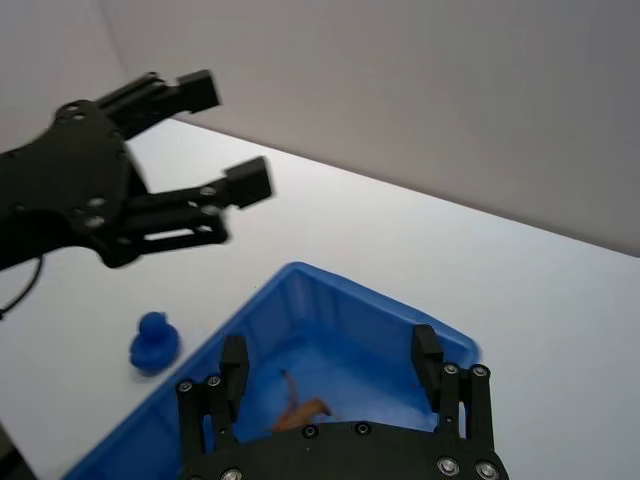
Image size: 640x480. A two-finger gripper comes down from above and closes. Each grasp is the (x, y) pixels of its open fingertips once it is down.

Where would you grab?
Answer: [[111, 364], [194, 328]]

